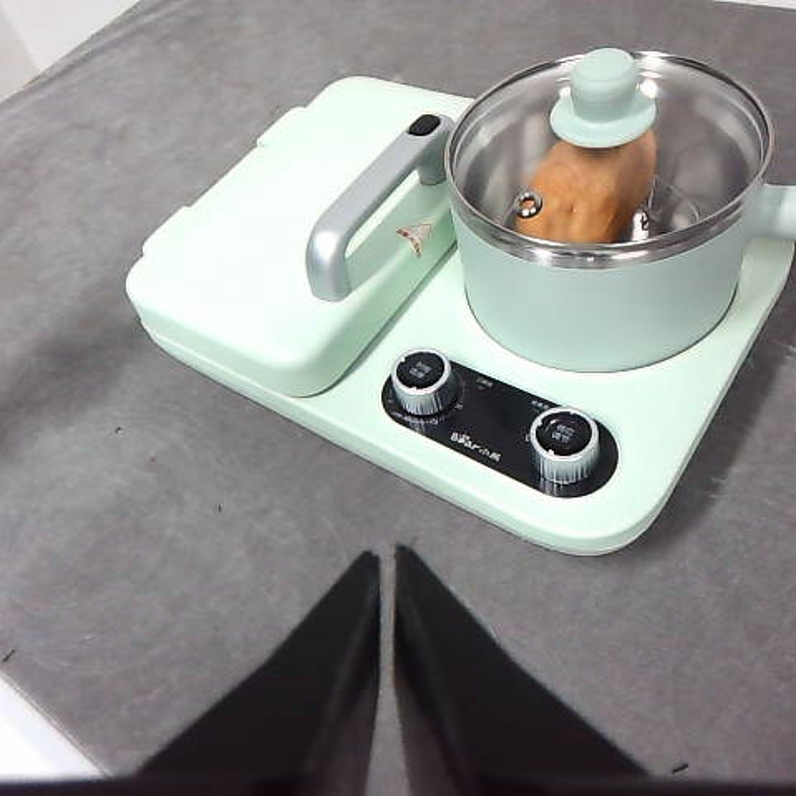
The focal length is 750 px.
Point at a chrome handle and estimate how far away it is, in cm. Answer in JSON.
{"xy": [362, 209], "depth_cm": 41.6}
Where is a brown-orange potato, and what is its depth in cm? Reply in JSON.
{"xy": [587, 184], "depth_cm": 37.4}
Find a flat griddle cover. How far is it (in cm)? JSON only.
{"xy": [277, 247], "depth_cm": 46.2}
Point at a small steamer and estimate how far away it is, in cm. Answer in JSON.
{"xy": [596, 282], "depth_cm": 34.9}
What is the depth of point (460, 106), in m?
0.511
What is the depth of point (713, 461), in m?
0.417
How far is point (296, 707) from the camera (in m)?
0.077
